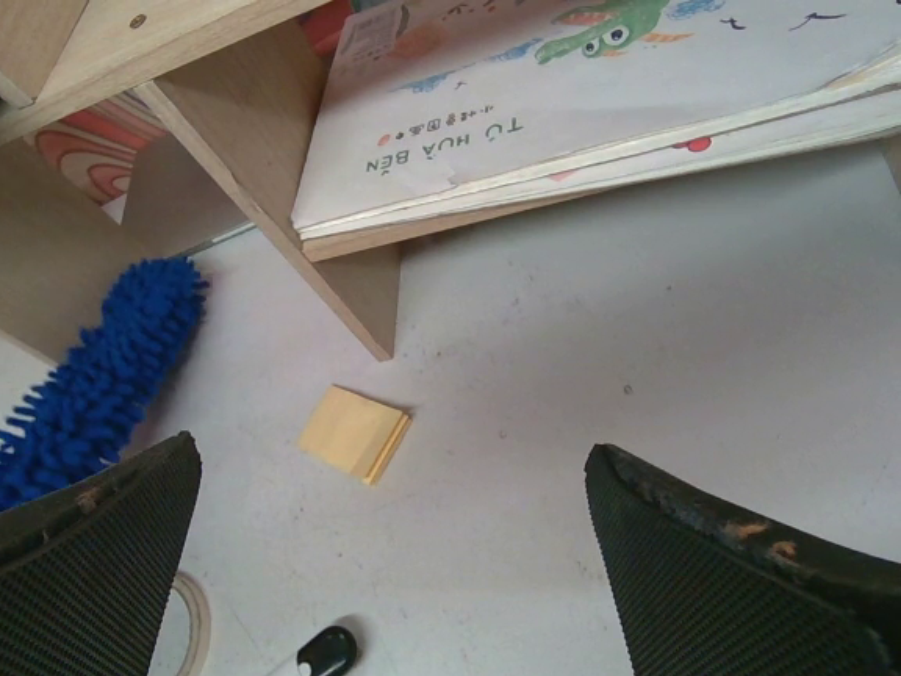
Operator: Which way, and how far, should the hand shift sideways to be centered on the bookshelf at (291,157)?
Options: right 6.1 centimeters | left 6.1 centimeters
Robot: left 6.1 centimeters
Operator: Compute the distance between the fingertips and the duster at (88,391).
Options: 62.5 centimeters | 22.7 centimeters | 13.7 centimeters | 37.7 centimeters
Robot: 37.7 centimeters
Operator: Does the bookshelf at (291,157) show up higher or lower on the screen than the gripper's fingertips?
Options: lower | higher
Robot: higher
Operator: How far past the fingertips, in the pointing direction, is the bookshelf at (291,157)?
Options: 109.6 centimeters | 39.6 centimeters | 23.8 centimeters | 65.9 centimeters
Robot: 23.8 centimeters
